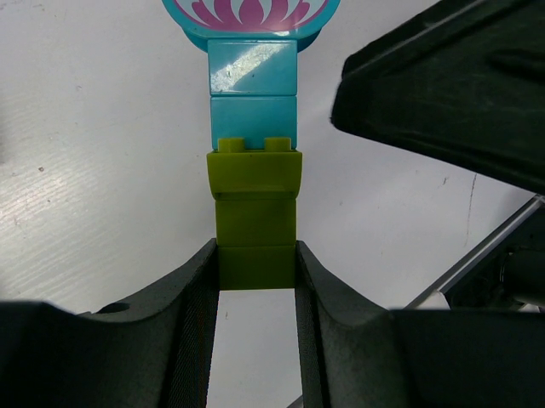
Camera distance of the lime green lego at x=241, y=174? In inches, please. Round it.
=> It's about 5 in away.
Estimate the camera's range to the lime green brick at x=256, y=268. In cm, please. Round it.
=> Roughly 14 cm from the viewpoint.
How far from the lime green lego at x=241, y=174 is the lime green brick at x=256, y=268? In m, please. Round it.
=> About 0.04 m, straight-line.
